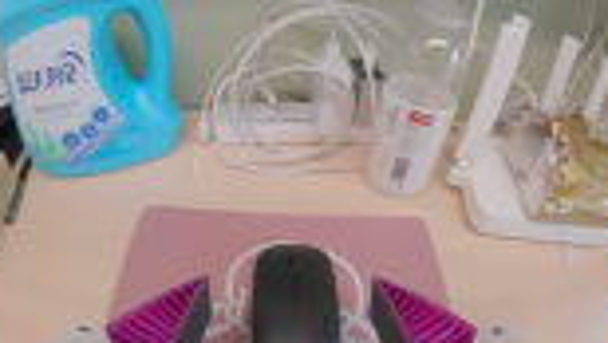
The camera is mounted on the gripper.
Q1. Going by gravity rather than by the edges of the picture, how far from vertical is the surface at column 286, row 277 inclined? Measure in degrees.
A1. 85

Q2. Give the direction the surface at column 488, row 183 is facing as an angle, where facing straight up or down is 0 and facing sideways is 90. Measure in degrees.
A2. 2

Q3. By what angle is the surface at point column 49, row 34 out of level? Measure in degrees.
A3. 88

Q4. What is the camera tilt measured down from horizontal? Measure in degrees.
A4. 43

